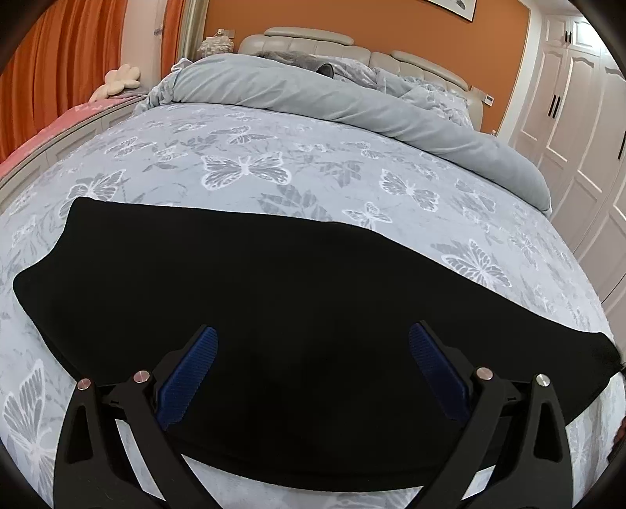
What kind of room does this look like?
It looks like a bedroom with an orange wall and white wardrobes.
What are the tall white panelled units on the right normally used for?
Storing clothes and other belongings
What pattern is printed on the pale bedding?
Butterflies and leaves
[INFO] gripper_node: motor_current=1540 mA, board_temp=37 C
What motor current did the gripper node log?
The logged motor current was 1540 mA.
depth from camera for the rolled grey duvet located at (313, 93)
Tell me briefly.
Roughly 68.5 cm from the viewpoint.
